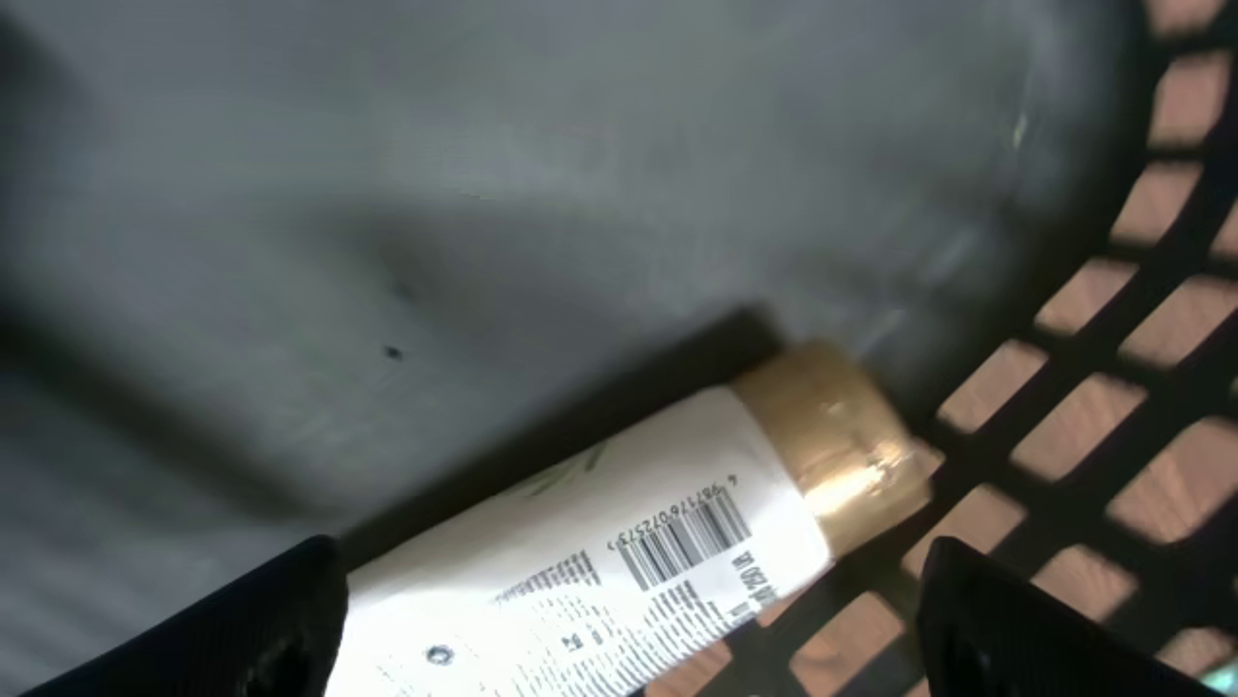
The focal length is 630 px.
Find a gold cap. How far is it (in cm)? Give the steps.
Location: (826, 419)
Edges: (785, 355), (889, 525)
Size in pixels = sqrt((889 - 785)**2 + (525 - 355)**2) = 199 px
Real size ~ 4.2 cm
Depth = focal length * real size / size in pixels = 630 * 4.2 / 199 = 13.3 cm
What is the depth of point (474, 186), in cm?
14.4
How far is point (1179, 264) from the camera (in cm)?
15.1
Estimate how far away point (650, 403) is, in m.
0.17
